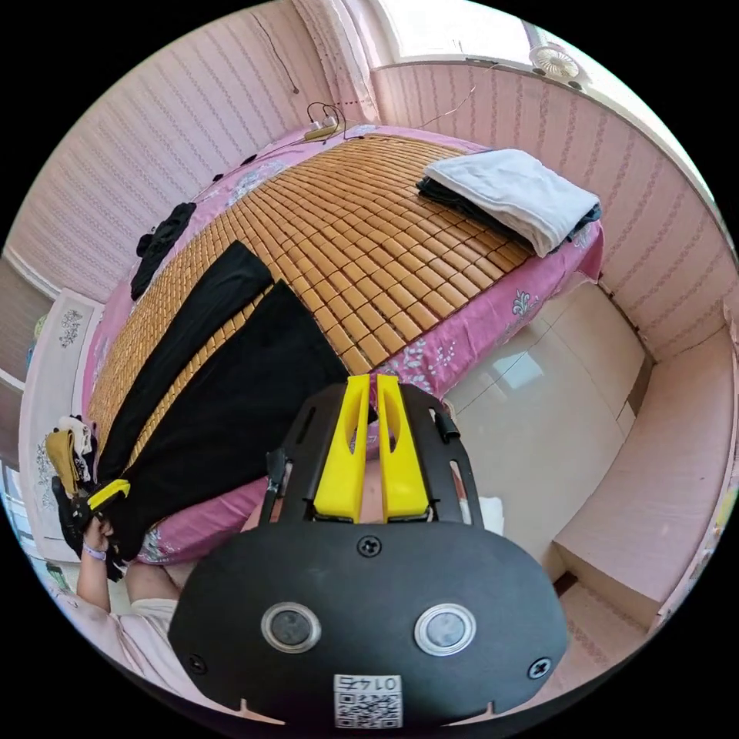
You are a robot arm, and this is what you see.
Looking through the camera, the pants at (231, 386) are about 0.267 m away.
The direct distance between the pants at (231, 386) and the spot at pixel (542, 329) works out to 1.004 m.
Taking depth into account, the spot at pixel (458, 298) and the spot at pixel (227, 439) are 0.347 m apart.
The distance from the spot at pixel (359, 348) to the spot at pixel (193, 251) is 0.683 m.
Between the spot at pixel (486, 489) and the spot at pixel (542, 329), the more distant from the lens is the spot at pixel (542, 329).
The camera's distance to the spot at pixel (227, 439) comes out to 0.247 m.
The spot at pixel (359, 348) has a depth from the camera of 0.246 m.
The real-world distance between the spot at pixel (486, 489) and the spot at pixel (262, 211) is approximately 1.051 m.
